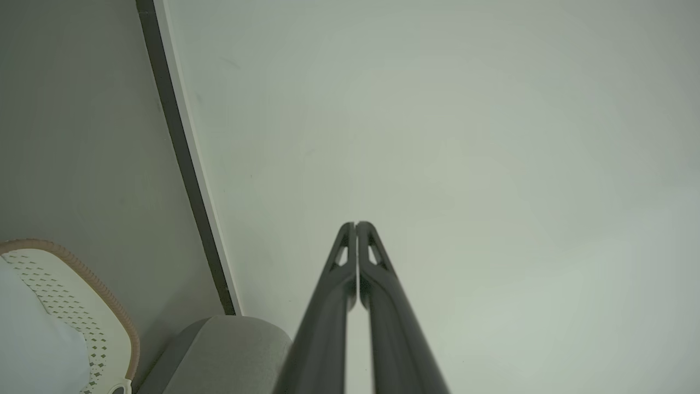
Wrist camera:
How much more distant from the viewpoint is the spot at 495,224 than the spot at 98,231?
28.4 centimeters behind.
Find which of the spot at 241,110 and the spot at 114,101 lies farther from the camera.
The spot at 241,110, it's more distant.
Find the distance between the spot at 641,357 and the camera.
Its depth is about 105.1 centimeters.
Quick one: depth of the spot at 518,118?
Close to 64.1 centimeters.
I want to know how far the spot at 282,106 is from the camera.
65.3 centimeters, roughly.
